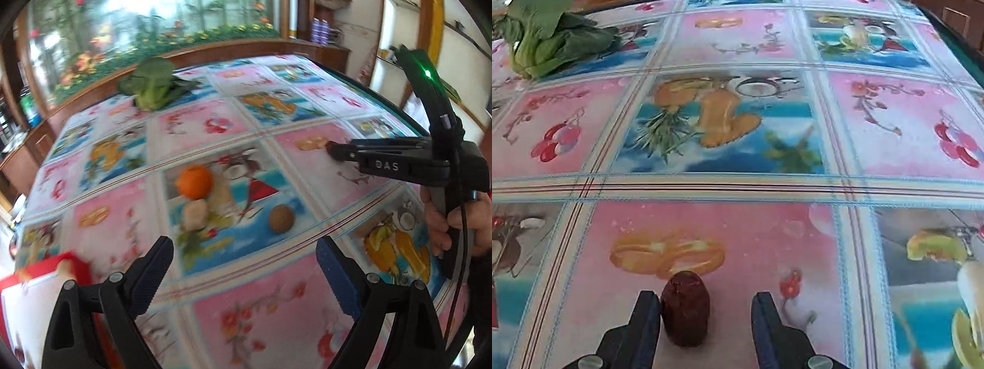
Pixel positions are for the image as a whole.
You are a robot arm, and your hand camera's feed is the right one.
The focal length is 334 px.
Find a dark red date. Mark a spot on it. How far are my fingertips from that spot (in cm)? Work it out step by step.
Where the fingertips would meet: pixel (708, 305), depth ≈ 12.9 cm
Dark red date: pixel (686, 313), depth ≈ 11.9 cm
Ahead = object depth − fingertip depth = 11.9 − 12.9 = -1.0 cm
Right of the fingertips ≈ -0.8 cm
Down from the fingertips ≈ 0.0 cm
Distance = √(ahead² + right² + down²) = √((-1.0)² + (-0.8)² + 0.0²) = 1.3 cm
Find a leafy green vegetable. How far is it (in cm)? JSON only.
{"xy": [547, 28], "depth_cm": 27.0}
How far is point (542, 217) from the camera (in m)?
0.177
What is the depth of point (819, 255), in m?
0.142
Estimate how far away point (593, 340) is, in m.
0.128
